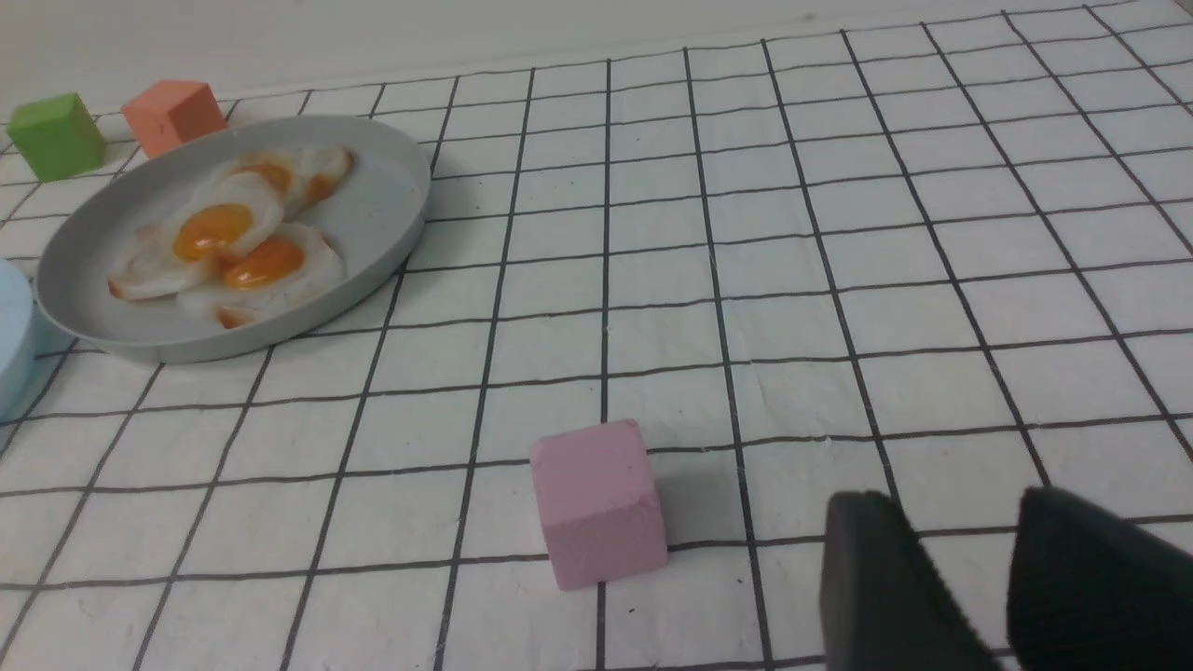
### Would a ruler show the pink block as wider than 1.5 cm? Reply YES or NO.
YES

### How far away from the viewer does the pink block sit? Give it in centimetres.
approximately 23.9 cm

